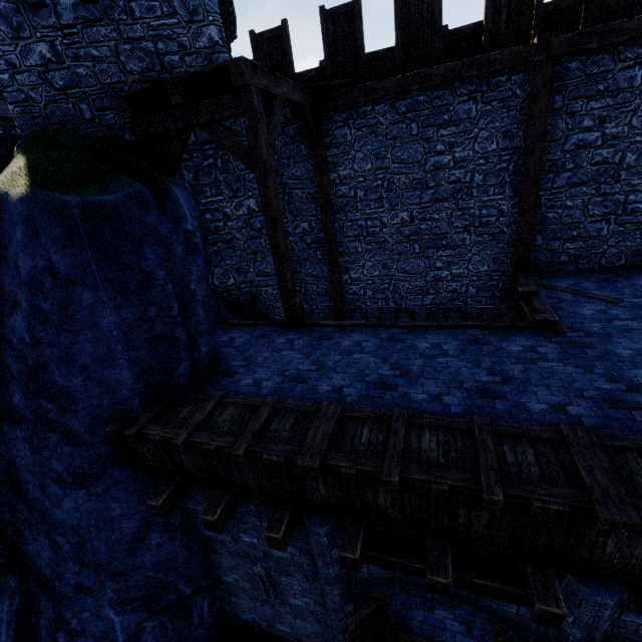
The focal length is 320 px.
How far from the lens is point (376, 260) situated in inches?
384

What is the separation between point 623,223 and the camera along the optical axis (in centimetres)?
754

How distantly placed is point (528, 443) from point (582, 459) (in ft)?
1.63

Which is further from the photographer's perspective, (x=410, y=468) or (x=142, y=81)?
(x=142, y=81)

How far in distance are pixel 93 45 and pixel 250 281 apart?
6.13m

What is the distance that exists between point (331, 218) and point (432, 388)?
635 centimetres

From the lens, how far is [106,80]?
720cm

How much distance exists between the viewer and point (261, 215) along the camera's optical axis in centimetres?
903

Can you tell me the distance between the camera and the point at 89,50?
22.8 ft

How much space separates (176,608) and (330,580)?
3805 mm

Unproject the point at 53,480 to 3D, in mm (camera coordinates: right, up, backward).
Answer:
(-4506, -2697, -5410)

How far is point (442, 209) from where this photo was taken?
859cm

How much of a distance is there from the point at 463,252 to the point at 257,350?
6.24m

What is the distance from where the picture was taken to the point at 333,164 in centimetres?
895

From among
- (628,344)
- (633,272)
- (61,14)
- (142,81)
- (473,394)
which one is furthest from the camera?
(633,272)

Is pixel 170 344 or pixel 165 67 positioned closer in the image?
pixel 170 344

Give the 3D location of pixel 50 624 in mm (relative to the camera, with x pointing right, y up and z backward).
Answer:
(-4737, -5317, -5625)

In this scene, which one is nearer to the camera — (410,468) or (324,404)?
(410,468)

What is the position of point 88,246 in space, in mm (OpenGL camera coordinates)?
(-3750, 1207, -5184)

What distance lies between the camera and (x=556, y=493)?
317cm

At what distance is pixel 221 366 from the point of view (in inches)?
254

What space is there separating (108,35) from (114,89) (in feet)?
3.22

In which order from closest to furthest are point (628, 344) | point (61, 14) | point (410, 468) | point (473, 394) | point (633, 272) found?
point (410, 468) → point (473, 394) → point (628, 344) → point (61, 14) → point (633, 272)
